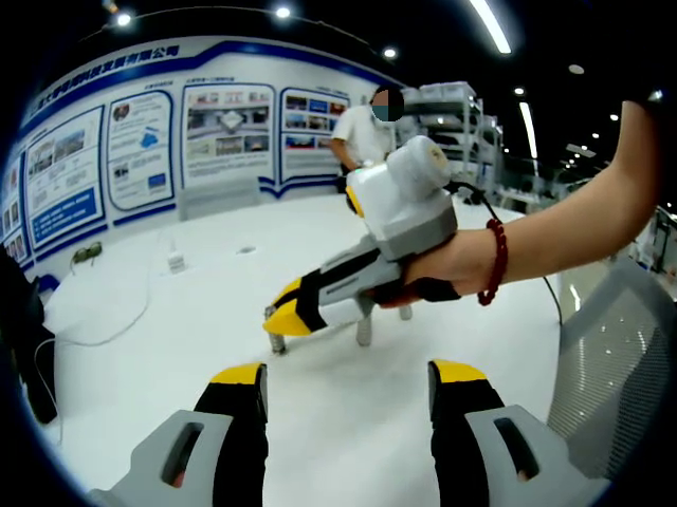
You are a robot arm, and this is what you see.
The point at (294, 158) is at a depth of 2239 millimeters.
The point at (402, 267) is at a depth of 153 millimeters.
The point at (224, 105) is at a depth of 1513 millimeters.
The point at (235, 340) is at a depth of 230 millimeters.
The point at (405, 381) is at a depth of 186 millimeters.
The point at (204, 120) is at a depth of 1460 millimeters.
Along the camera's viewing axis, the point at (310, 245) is 523 millimeters out.
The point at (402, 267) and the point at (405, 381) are 117 millimeters apart.
